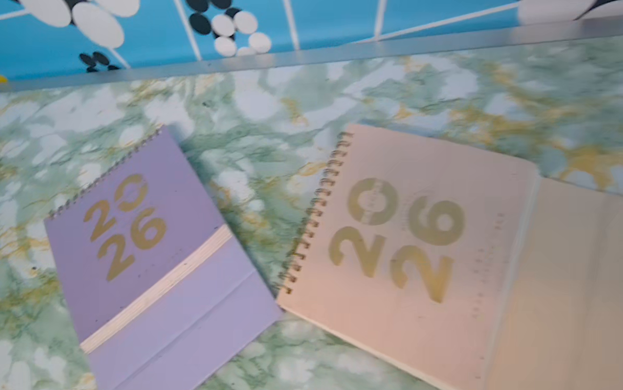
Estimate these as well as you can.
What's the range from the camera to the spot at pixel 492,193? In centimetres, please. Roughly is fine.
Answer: Maybe 26 cm.
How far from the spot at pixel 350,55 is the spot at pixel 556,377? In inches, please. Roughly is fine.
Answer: Roughly 11 in in a straight line.
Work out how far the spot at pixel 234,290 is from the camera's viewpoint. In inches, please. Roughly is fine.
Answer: Roughly 11 in from the viewpoint.
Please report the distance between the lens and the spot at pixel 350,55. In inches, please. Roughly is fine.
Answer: About 14 in.
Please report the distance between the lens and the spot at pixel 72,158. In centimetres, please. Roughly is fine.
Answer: About 36 cm from the camera.
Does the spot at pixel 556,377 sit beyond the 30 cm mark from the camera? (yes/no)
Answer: No.
